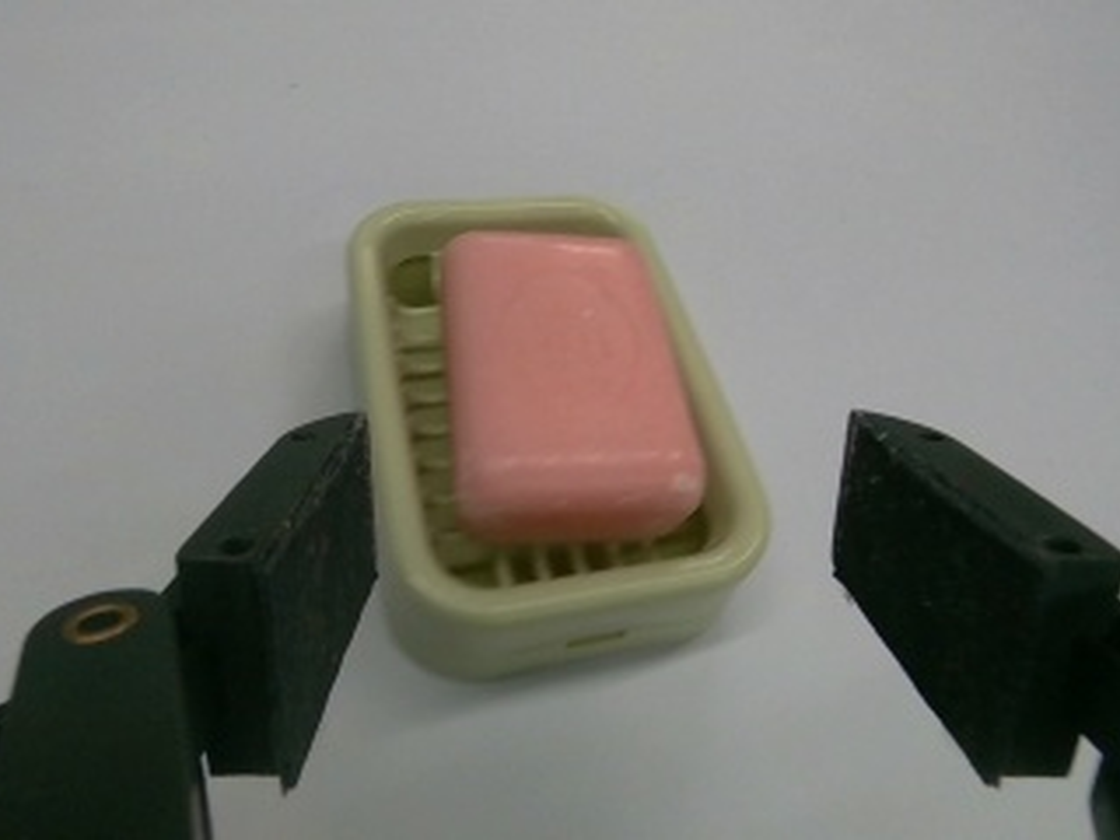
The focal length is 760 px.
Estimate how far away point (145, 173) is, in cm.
24.9
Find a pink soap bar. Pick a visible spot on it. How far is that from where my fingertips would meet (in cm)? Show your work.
Where the fingertips would meet: pixel (590, 470), depth ≈ 11.4 cm
Pink soap bar: pixel (579, 463), depth ≈ 16.0 cm
Ahead = object depth - fingertip depth = 16.0 - 11.4 = 4.6 cm
Right of the fingertips ≈ 0.2 cm
Down from the fingertips ≈ 0.2 cm
Straight-line distance = sqrt(ahead^2 + right^2 + down^2) = sqrt(4.6^2 + 0.2^2 + 0.2^2) = 4.6 cm
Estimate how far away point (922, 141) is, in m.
0.325
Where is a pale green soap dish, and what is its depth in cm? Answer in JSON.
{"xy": [495, 607], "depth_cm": 15.0}
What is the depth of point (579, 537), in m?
0.166
